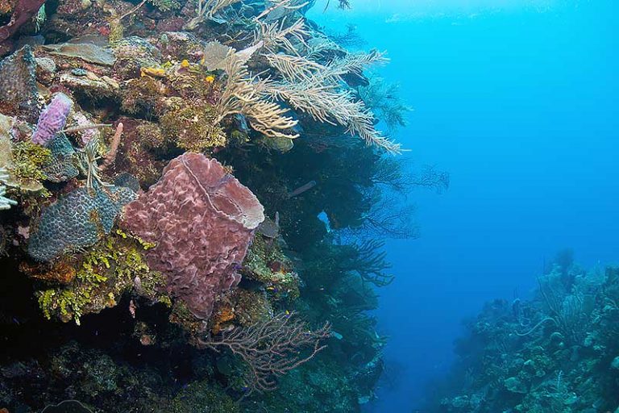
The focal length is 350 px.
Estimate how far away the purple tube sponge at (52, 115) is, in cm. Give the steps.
Edge pixels: (63, 93), (42, 145)
Real size ≈ 34.2 cm
Size in pixels = sqrt((63 - 42)^2 + (145 - 93)^2) = 56 px
Distance = focal length * real size / size in pixels = 350 * 34.2 / 56 = 213.8 cm
